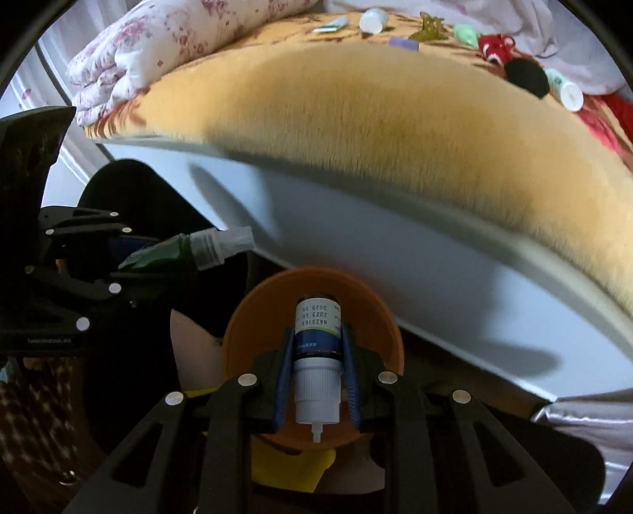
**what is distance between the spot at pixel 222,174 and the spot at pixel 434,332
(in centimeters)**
44.0 cm

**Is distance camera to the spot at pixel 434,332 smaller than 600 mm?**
yes

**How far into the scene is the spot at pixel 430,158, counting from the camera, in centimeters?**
10.2 cm

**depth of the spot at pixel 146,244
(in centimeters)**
13.0 cm

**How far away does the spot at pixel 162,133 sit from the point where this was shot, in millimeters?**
200 mm

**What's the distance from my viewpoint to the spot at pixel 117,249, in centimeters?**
11.6 cm

